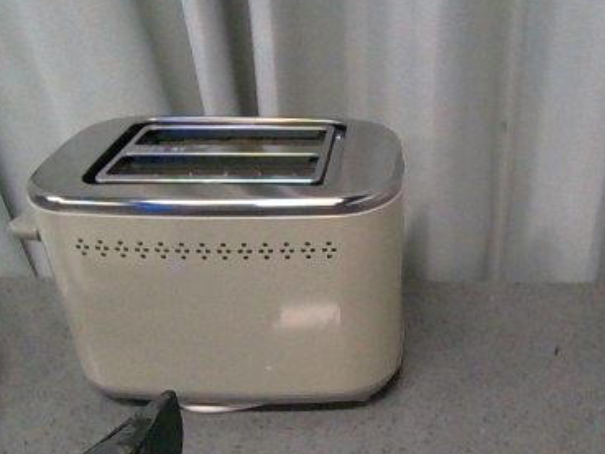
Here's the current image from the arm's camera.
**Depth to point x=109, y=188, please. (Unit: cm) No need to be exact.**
43 centimetres

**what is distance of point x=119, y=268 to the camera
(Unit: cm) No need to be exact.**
44 centimetres

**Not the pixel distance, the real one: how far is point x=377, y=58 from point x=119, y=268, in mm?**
308 millimetres

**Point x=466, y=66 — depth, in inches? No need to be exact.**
22 inches

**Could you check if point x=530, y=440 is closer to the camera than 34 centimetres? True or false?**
False

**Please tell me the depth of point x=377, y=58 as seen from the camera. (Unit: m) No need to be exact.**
0.61 metres

